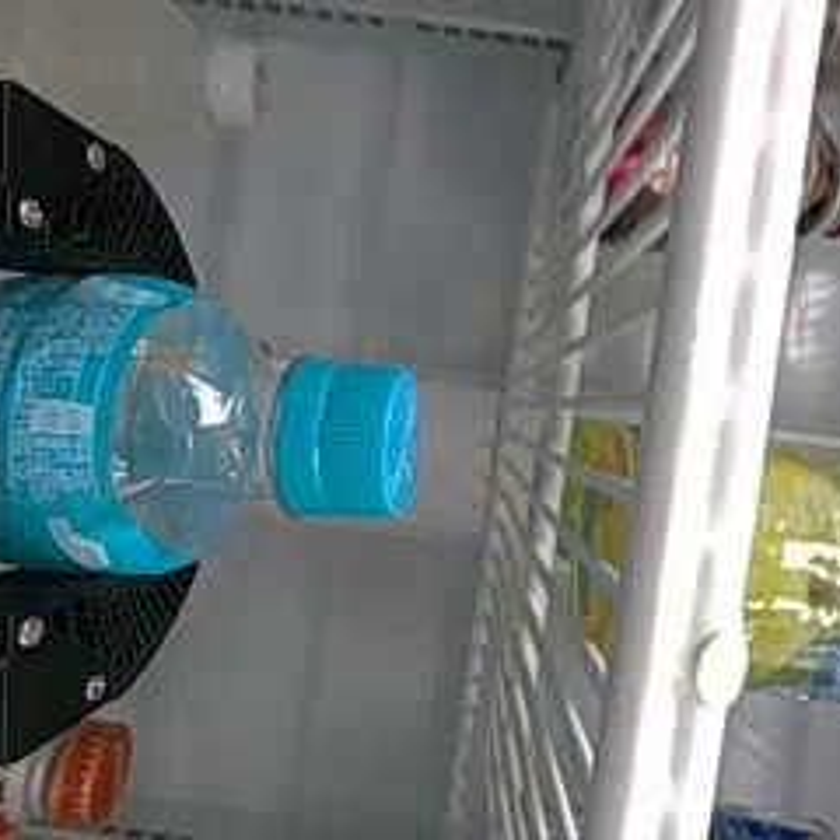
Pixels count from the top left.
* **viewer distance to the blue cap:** 14.5 cm
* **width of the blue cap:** 3.0 cm
